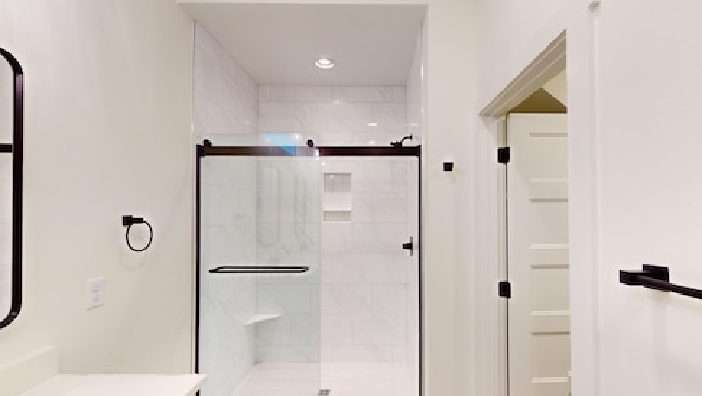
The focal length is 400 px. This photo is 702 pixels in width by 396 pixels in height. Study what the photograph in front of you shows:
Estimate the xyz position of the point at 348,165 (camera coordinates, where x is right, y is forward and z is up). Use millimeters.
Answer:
(-10, 3647, 296)

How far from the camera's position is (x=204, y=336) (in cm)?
262

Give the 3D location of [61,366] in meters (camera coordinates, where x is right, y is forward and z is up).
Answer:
(-1.03, 1.47, -0.60)

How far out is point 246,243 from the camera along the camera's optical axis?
290 cm

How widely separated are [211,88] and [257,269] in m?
1.32

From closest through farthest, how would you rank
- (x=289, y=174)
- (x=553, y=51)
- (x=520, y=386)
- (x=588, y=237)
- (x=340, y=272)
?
(x=588, y=237), (x=553, y=51), (x=520, y=386), (x=289, y=174), (x=340, y=272)

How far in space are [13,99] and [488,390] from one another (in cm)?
235

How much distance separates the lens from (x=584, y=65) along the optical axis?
3.39 ft

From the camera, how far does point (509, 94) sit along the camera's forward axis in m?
1.75

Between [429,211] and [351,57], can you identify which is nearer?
[429,211]

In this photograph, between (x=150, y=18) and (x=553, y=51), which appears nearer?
(x=553, y=51)

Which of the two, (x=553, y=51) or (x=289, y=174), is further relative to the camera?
(x=289, y=174)

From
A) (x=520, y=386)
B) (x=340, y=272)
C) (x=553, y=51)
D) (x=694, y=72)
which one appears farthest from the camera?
(x=340, y=272)

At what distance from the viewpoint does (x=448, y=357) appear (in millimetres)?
2150

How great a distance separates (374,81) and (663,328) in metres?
3.26

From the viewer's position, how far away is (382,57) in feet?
10.1

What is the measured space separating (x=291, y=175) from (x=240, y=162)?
0.36 meters

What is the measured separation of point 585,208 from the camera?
103 centimetres

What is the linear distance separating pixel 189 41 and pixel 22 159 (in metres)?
1.45

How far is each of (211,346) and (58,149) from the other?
5.47 feet

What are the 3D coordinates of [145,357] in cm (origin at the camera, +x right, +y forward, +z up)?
(-101, 201, -79)

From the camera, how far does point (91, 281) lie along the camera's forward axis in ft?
5.35

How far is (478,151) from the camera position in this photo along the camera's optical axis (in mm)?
2130
